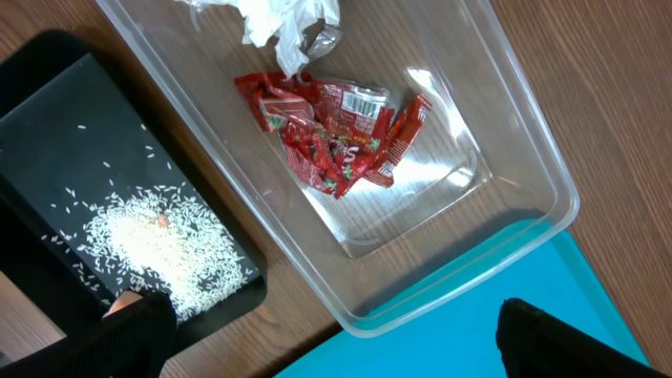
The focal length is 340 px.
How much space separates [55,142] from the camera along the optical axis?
301 millimetres

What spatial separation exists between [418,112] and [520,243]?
0.125 meters

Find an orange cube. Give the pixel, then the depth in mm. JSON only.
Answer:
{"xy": [163, 219], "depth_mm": 320}

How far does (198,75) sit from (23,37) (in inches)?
5.78

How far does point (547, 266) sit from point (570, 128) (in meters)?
0.138

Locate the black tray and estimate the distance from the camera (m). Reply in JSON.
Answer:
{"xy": [63, 116], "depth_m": 0.296}

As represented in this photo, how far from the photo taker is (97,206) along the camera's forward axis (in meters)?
0.316

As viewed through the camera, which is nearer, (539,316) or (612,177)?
(539,316)

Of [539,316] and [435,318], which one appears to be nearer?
[539,316]

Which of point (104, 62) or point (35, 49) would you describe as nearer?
point (35, 49)

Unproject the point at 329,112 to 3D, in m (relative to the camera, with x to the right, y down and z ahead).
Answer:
(-0.006, -0.065, 0.288)

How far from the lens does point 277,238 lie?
8.60 inches

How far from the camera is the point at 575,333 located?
7.1 centimetres

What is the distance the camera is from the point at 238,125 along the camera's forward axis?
30.4 centimetres

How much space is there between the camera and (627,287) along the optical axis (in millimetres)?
353

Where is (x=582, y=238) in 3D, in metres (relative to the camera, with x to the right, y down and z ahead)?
(0.246, 0.049, 0.338)

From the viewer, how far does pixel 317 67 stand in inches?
11.56

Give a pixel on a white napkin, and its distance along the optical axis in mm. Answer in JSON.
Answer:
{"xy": [284, 21], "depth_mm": 235}

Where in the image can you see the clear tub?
[525, 158]

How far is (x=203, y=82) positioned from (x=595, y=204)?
38.5cm

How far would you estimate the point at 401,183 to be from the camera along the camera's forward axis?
320mm
